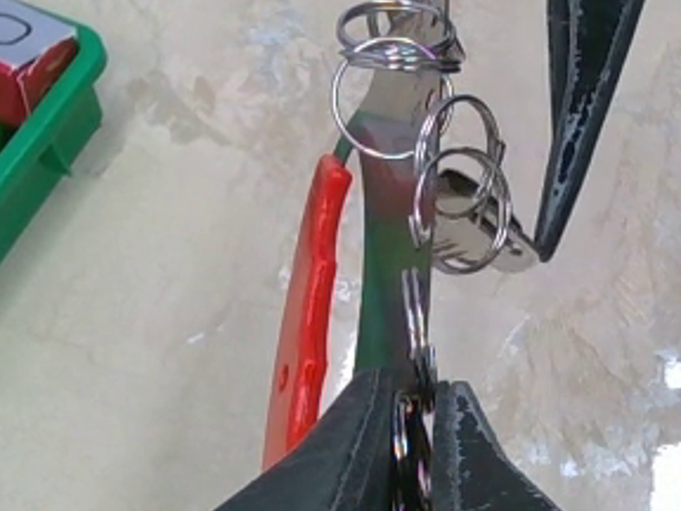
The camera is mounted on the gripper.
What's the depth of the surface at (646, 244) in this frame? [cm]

About 50.1 centimeters.

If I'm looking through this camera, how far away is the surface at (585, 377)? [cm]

46.9 centimeters.

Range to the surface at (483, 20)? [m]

Depth: 0.579 meters.

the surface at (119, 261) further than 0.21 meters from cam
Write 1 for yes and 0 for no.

1

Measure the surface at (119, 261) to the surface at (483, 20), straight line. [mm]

It comes to 266 millimeters.

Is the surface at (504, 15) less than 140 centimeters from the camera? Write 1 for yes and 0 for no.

1

